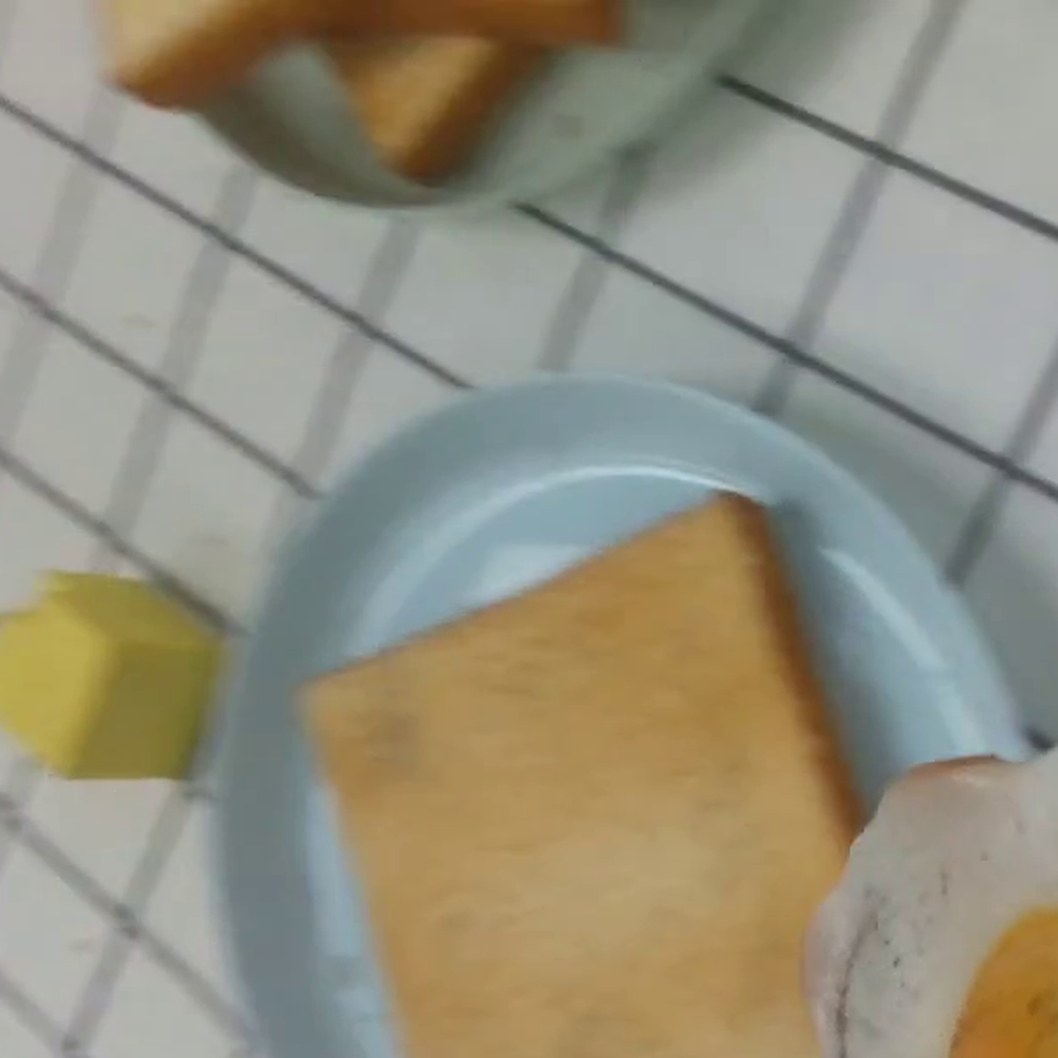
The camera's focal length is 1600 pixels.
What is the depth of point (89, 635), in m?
0.347
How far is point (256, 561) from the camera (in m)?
0.357
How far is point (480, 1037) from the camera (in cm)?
31.2
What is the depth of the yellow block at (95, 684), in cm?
36.1
